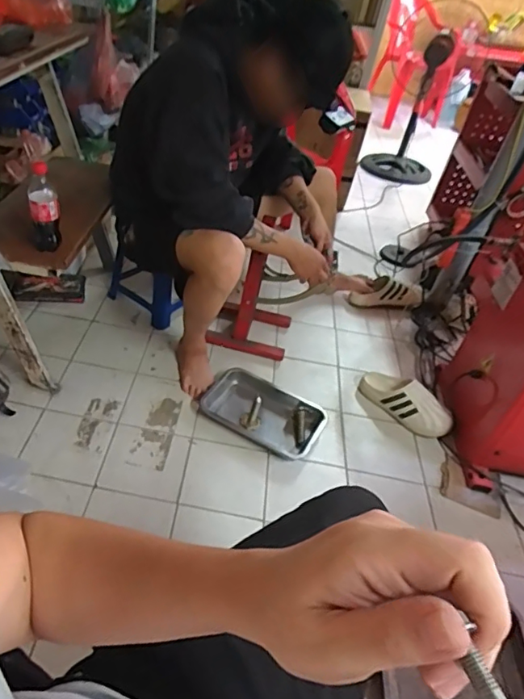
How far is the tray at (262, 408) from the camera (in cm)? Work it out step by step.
Edges: (212, 383), (316, 441)
Actual size across the view ≈ 32.9 cm
Size in the image = √((316 - 212)² + (441 - 383)²) = 119 px
Focal length ≈ 510 px
Depth = focal length × actual size / size in the image = 510 × 32.9 / 119 = 141.0 cm
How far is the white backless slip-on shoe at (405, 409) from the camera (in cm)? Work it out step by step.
Edges: (365, 372), (446, 434)
Actual size across the view ≈ 28.8 cm
Size in the image = √((446 - 365)² + (434 - 372)²) = 102 px
Depth = focal length × actual size / size in the image = 510 × 28.8 / 102 = 144.0 cm
